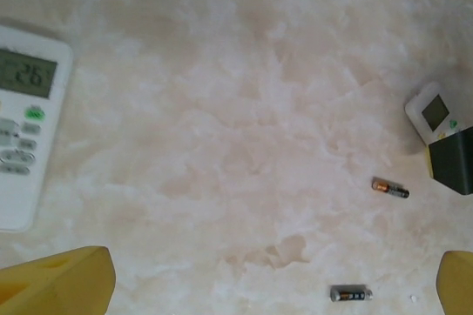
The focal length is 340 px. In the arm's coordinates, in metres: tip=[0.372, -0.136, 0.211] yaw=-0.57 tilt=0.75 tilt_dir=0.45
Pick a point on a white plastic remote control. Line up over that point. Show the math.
White plastic remote control: at (36, 62)
Where the gripper would land: (164, 221)
Offset right in the picture ≈ -0.094 m
Offset up in the picture ≈ 0.107 m
Picture right, in the arm's axes = (cos(yaw), sin(yaw)) = (cos(-0.57), sin(-0.57)) = (0.842, -0.540)
Picture up, in the arm's axes = (-sin(yaw), cos(yaw)) = (0.540, 0.842)
Move = offset right × picture right + offset up × picture up = -0.094 × (0.842, -0.540) + 0.107 × (0.540, 0.842) = (-0.021, 0.141) m
Goal = tip + move = (0.372, -0.136) + (-0.021, 0.141) = (0.351, 0.005) m
Length of the move = √((-0.021)² + 0.141²) = 0.143 m
Already lined up (within 0.02 m)? 0.143 ≥ 0.02, so no
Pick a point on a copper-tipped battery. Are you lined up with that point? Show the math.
Copper-tipped battery: at (378, 185)
Where the gripper would land: (164, 221)
Offset right in the picture ≈ 0.205 m
Offset up in the picture ≈ 0.032 m
Picture right, in the arm's axes = (cos(yaw), sin(yaw)) = (cos(-0.57), sin(-0.57)) = (0.842, -0.540)
Picture up, in the arm's axes = (-sin(yaw), cos(yaw)) = (0.540, 0.842)
Move = offset right × picture right + offset up × picture up = 0.205 × (0.842, -0.540) + 0.032 × (0.540, 0.842) = (0.190, -0.084) m
Goal = tip + move = (0.372, -0.136) + (0.190, -0.084) = (0.562, -0.220) m
Length of the move = √(0.190² + (-0.084)²) = 0.208 m
Lined up (within 0.02 m)? 0.208 ≥ 0.02, so no
